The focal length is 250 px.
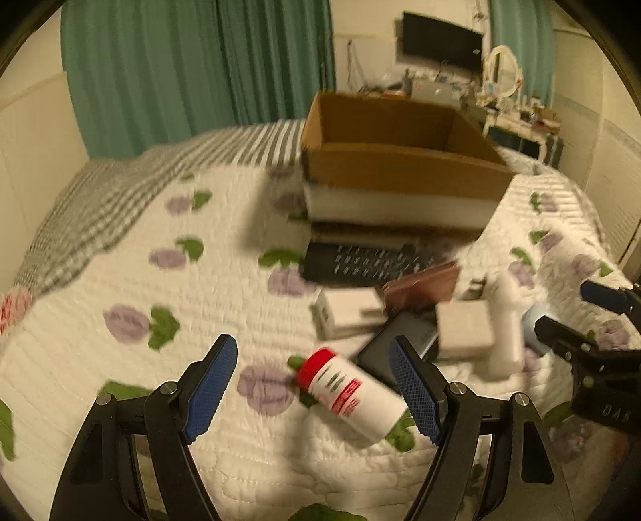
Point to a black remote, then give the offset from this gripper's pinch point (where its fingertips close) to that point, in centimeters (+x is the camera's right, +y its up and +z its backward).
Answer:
(360, 261), offset (4.9, 4.8, -10.9)

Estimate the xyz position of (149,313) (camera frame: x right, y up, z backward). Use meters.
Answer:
(-0.144, -0.035, -0.185)

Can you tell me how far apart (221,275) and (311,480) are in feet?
0.67

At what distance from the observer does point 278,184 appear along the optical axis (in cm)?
33.6

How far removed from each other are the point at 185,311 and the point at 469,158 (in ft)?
1.27

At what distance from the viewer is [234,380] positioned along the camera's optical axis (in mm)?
176

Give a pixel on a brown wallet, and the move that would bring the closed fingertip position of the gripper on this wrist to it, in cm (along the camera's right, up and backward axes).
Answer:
[424, 280], offset (9.2, 3.0, -5.5)

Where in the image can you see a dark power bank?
(392, 334)

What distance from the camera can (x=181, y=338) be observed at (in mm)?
185

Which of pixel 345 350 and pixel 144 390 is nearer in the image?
pixel 144 390

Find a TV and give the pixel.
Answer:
[440, 43]

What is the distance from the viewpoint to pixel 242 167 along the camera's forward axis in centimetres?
35.9

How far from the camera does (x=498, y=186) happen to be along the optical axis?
0.19m

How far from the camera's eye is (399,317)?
0.19 m

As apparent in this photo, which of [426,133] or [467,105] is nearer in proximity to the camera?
[426,133]

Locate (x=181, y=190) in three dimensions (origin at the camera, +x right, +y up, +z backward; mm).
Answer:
(-198, 128, -324)

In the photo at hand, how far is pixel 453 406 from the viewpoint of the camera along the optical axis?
6.4cm

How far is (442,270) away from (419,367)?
128mm

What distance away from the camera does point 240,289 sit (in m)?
0.23

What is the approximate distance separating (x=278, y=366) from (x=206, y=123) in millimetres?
1833

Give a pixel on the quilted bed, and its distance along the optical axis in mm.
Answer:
(160, 261), 236 mm

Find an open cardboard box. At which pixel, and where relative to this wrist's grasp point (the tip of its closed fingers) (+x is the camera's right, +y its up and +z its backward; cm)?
(400,160), offset (7.6, 13.1, -5.2)

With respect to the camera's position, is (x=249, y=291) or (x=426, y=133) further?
(x=426, y=133)
